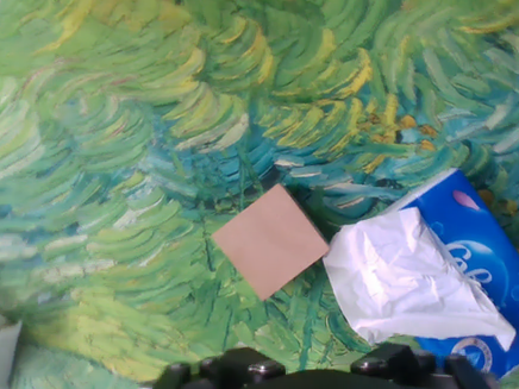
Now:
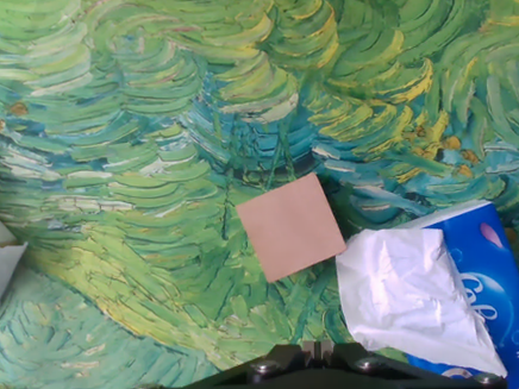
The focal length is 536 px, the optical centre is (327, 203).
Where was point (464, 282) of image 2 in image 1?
[452, 252]
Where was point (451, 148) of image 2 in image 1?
[408, 127]
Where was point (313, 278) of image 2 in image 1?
[308, 287]
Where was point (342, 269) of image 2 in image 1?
[332, 270]
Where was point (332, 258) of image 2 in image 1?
[320, 262]
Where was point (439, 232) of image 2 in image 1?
[415, 210]
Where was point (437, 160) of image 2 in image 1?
[397, 142]
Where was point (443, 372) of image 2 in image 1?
[453, 347]
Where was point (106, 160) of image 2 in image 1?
[78, 223]
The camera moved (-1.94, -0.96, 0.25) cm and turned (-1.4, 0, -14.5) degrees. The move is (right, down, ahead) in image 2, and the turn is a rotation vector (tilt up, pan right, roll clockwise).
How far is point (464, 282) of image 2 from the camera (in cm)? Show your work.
Match in image 1: (452, 252)
Lens distortion: small
Without the rotation = (452, 252) rotated by (1.4, 0, 14.5) degrees = (437, 269)
Disparity in x = 437 - 464 = -27 px
Pixels from centre = 437 - 327 = 110 px
Depth = (focal length * move right - pixels from centre * move ahead) / disparity = (536 * (-1.94) - 110 * 0.25) / (-27) = (-1039.84 - 27.5) / (-27) = -1067.34 / (-27) = 39.5 cm
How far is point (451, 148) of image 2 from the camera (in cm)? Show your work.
Match in image 1: (408, 127)
Lens distortion: small
Without the rotation = (408, 127) rotated by (1.4, 0, 14.5) degrees = (426, 137)
Disparity in x = 426 - 451 = -25 px
Pixels from centre = 426 - 327 = 99 px
Depth = (focal length * move right - pixels from centre * move ahead) / disparity = (536 * (-1.94) - 99 * 0.25) / (-25) = (-1039.84 - 24.75) / (-25) = -1064.59 / (-25) = 42.6 cm
